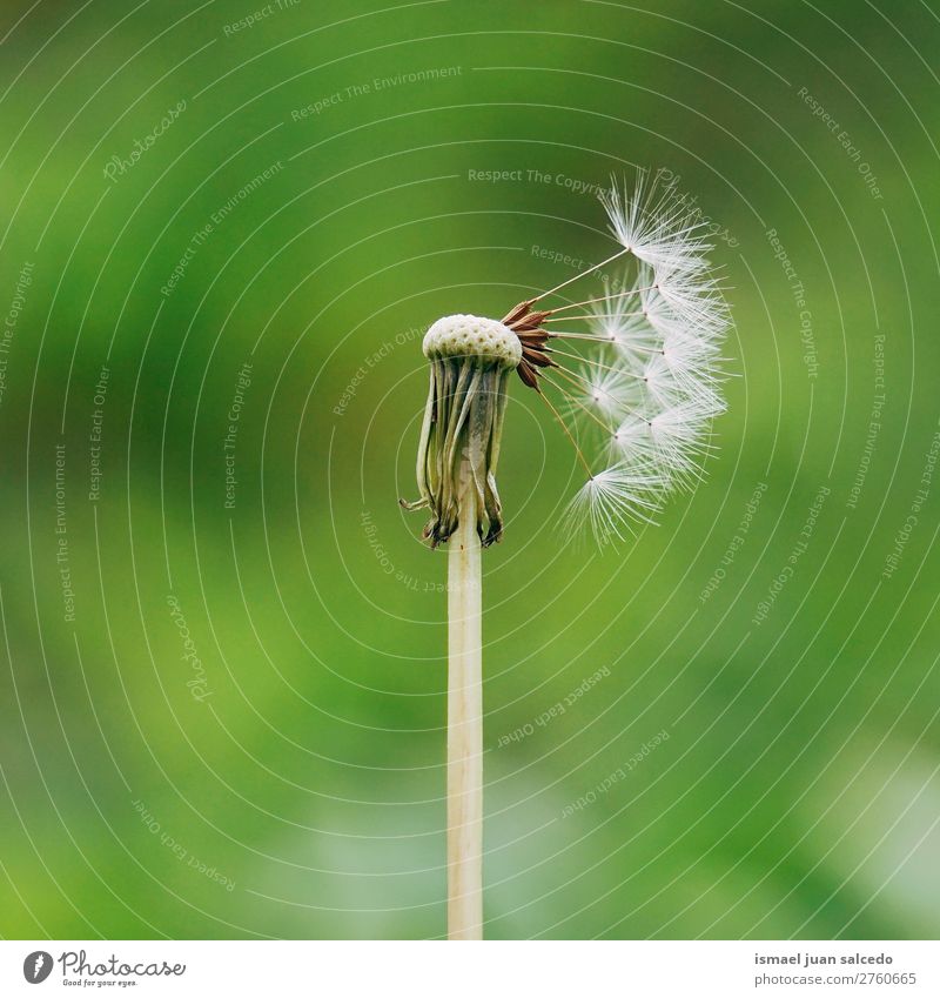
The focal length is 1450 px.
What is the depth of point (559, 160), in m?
0.182
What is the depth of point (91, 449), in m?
0.176
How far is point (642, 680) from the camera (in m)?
0.177
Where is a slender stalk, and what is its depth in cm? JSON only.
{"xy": [465, 719], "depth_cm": 13.5}
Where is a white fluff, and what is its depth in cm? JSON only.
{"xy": [650, 363], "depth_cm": 15.7}
